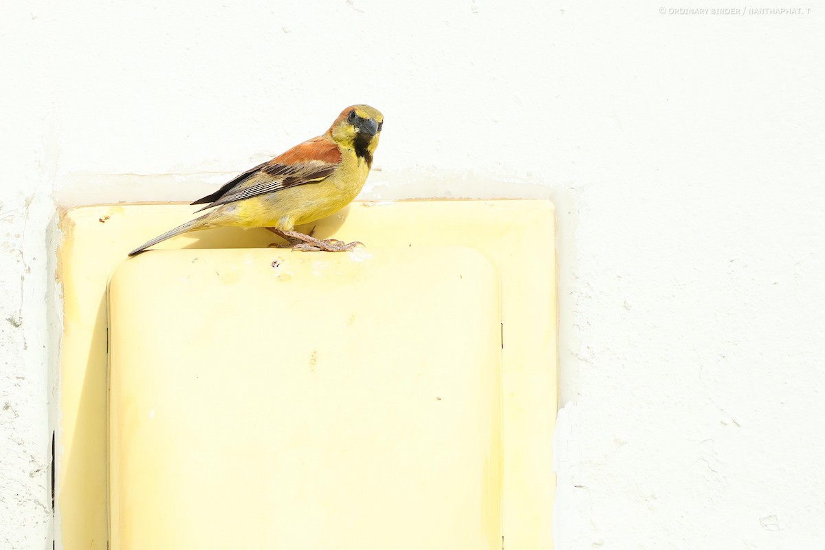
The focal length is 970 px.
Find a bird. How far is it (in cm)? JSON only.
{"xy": [297, 186], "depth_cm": 44.3}
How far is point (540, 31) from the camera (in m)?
0.45
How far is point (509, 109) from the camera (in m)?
0.45
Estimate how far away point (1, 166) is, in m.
0.44
